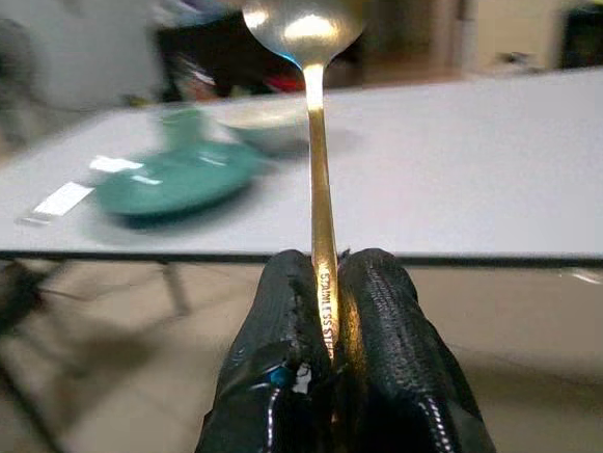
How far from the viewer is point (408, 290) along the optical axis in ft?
0.249

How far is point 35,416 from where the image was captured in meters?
0.801

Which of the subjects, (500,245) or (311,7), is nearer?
(311,7)

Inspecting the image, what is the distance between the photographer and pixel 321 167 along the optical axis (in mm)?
119

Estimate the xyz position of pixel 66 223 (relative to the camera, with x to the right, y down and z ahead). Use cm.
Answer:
(-27.8, -0.3, 49.0)

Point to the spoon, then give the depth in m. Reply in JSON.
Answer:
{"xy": [319, 172], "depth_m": 0.117}

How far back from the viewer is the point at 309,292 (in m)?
0.078

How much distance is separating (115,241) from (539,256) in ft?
1.293

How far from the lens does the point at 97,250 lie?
0.431 meters

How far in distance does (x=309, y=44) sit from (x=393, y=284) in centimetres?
9.8

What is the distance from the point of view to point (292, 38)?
14.2 centimetres

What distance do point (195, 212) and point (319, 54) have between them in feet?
1.144

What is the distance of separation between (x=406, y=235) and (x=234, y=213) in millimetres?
186

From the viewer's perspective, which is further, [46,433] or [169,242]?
[46,433]

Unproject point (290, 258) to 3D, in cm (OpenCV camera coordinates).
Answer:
(-0.2, 0.7, 8.8)

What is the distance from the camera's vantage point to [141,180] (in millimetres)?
550

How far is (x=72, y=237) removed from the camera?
46.2cm

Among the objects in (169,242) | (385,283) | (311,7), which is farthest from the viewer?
(169,242)
